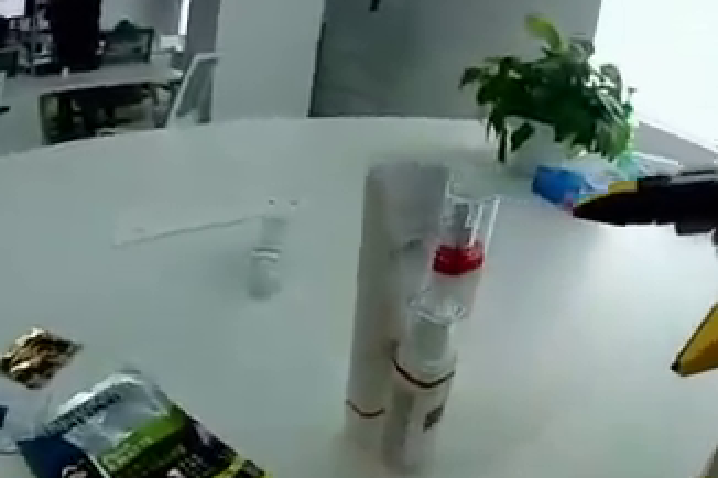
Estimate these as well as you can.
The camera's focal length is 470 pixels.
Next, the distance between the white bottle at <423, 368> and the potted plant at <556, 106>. The actual distance between the white bottle at <423, 368> and the potted plant at <556, 106> is close to 84.1 cm.
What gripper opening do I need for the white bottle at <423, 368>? Edge to edge, the white bottle at <423, 368> spans 3.3 cm.
